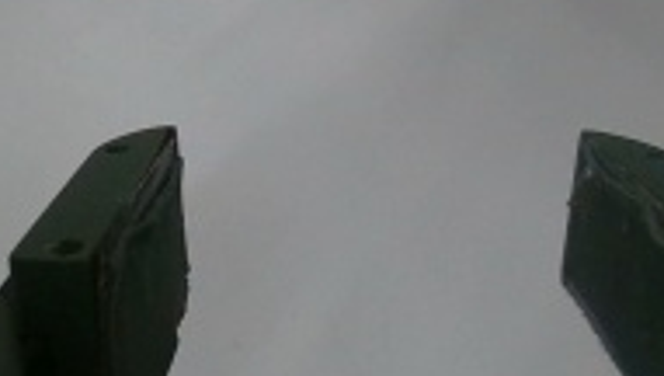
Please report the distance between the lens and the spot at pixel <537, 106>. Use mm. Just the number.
251
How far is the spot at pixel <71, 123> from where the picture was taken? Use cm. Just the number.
21.1
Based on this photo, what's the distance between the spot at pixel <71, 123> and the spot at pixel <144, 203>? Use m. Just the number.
0.134
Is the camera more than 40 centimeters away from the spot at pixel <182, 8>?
no
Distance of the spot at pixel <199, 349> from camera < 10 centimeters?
no
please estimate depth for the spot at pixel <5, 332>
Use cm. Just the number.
7.2
